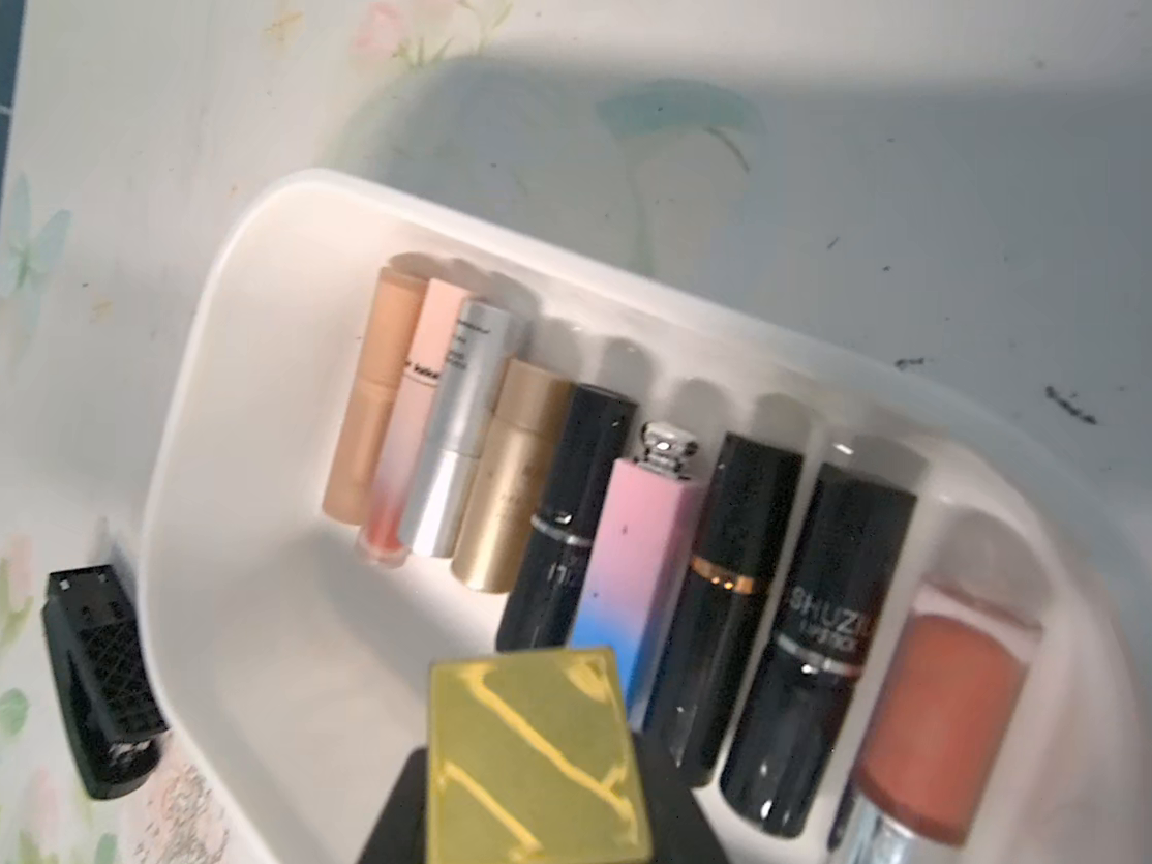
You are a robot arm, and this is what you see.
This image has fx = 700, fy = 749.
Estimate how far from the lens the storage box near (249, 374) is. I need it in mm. 234
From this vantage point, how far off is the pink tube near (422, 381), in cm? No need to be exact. 23
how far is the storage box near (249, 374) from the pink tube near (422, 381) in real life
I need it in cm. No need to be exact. 6
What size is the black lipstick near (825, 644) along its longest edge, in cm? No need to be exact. 8
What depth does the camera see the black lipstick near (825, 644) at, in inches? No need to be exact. 6
